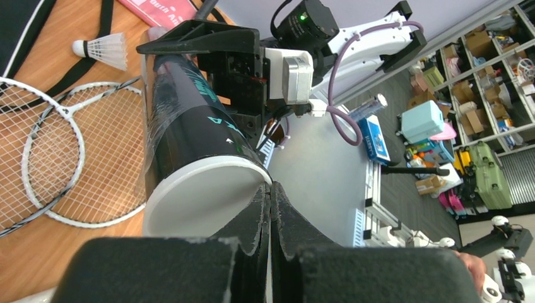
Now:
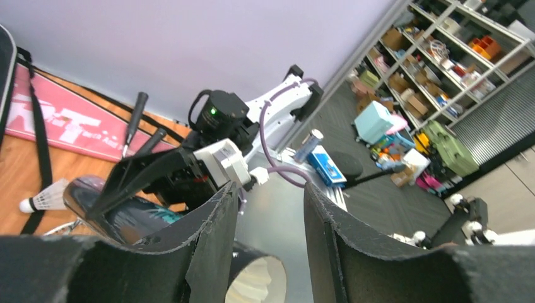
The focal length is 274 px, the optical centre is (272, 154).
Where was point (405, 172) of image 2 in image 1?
[433, 183]
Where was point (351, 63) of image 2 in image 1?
[462, 27]
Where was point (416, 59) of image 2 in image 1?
[495, 73]
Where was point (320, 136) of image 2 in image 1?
[384, 103]
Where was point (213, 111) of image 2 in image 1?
moved
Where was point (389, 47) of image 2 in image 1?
[470, 51]
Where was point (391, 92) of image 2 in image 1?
[451, 99]
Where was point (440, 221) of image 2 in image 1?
hidden
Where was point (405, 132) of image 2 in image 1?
[449, 144]
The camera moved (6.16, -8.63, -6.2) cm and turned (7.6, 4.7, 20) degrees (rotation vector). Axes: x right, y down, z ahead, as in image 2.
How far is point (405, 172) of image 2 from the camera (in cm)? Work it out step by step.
Same point in image 1: (433, 183)
Lens distortion: small
Without the rotation = (433, 183) rotated by (-7.6, -4.7, -20) degrees = (412, 166)
Disparity in x = 412 - 405 = 7 px, too small to triangulate
Estimated depth: about 345.5 cm
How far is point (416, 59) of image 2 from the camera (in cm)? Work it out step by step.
Same point in image 1: (495, 73)
Lens distortion: small
Without the rotation = (495, 73) rotated by (-7.6, -4.7, -20) degrees = (421, 54)
Disparity in x = 421 - 416 = 5 px, too small to triangulate
Estimated depth: about 467.5 cm
